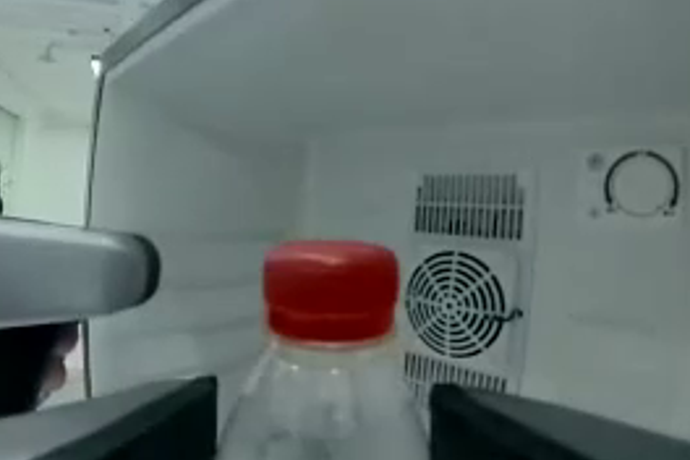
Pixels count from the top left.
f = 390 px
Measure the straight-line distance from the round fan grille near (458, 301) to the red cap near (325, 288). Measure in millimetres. 232 millimetres
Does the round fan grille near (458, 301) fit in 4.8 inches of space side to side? yes
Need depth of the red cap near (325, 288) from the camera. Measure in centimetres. 7.4 centimetres
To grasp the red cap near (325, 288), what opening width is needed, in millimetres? 27 millimetres
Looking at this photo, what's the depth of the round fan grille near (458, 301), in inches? 10.8 inches
